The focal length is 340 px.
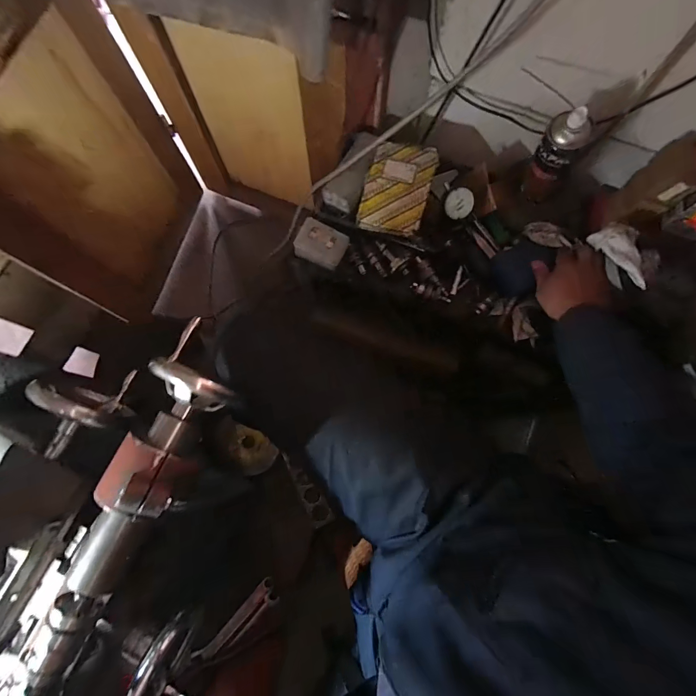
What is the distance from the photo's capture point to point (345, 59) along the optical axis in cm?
62.6

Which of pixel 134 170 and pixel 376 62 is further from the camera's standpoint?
pixel 134 170

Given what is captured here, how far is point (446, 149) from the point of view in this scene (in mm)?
730

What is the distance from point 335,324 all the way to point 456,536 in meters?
0.546

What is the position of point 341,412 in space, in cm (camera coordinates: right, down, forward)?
(-1.7, 15.9, 85.2)

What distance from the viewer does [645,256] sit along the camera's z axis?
55.2 centimetres

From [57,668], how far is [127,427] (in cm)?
28.8

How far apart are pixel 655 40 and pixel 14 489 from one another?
3.459 ft

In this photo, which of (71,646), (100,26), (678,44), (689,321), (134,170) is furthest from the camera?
(134,170)

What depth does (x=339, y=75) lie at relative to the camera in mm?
647

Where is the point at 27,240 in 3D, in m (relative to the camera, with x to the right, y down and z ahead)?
(-0.675, -0.227, 0.723)

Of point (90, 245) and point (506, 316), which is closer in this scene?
point (506, 316)

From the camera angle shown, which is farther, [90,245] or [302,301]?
[90,245]

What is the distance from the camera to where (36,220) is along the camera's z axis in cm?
74.0

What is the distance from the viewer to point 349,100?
68.1 cm

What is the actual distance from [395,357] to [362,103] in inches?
21.47

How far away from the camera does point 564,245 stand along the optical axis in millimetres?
602

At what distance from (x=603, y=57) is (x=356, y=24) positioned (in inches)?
15.00

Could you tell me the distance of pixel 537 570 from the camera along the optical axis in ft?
0.710

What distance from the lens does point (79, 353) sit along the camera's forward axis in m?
0.788

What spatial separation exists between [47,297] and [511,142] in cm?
98.5

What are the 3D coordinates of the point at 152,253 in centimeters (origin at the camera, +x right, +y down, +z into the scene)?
(-63.8, -30.7, 111.5)

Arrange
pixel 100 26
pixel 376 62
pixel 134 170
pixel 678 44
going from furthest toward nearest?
pixel 134 170
pixel 100 26
pixel 376 62
pixel 678 44
